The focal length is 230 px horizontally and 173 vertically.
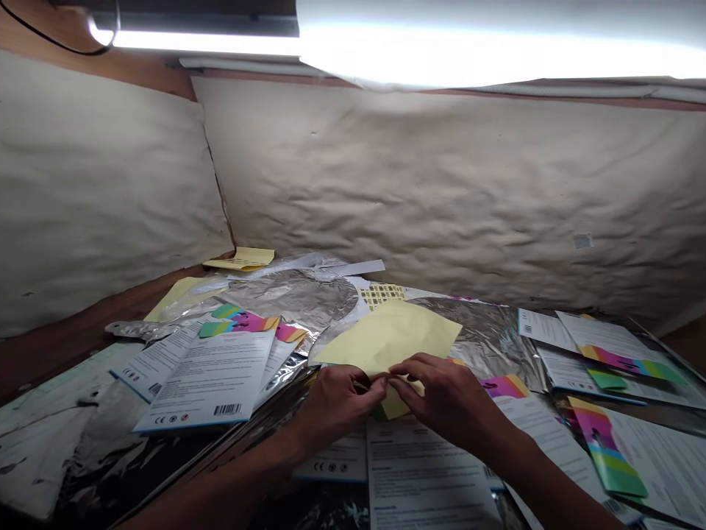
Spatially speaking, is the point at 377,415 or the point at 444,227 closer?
the point at 377,415

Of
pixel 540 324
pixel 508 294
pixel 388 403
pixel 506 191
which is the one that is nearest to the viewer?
pixel 388 403

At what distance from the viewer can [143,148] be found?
1.420 feet

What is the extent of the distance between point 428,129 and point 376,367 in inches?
20.22

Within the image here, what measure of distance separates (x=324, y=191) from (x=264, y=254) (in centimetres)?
32.4

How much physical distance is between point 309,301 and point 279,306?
2.72 inches

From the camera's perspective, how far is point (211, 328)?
43.7 cm

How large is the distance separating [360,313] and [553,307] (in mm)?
504

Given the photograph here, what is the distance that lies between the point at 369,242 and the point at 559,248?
0.42 meters

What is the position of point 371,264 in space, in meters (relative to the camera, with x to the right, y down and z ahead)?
(0.050, -0.002, 0.615)

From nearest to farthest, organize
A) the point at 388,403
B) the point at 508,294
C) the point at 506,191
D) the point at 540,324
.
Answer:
the point at 388,403, the point at 506,191, the point at 540,324, the point at 508,294

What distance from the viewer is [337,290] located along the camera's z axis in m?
0.61

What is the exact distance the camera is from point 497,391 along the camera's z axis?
0.36 meters

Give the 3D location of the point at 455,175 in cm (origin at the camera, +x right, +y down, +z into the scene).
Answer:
(20.1, -23.1, 43.6)

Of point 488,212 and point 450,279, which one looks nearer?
point 488,212

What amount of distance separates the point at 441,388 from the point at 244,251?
2.331 ft

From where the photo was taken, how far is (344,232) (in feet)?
1.96

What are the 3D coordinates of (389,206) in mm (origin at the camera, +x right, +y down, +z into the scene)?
(83, -177, 516)

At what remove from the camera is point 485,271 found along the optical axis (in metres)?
0.55

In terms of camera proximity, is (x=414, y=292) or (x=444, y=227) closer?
(x=444, y=227)

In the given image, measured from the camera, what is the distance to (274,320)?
0.44 m

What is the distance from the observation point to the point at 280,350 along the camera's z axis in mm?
418

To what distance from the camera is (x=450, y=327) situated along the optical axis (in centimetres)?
50.2
